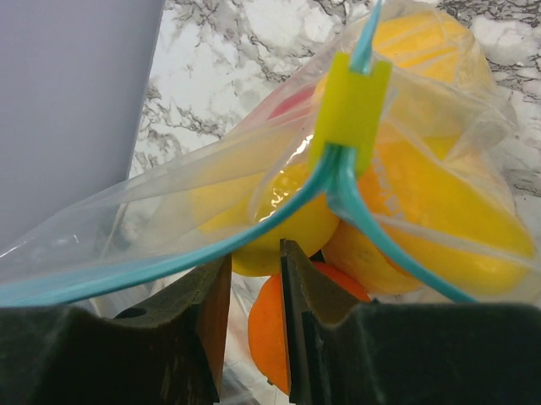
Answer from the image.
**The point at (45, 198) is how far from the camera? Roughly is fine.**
around 49 cm

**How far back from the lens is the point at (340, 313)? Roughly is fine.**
around 7 cm

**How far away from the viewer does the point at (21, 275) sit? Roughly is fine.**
around 42 cm

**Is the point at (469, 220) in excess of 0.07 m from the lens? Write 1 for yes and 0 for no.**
1

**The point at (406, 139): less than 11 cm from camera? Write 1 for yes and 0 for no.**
0

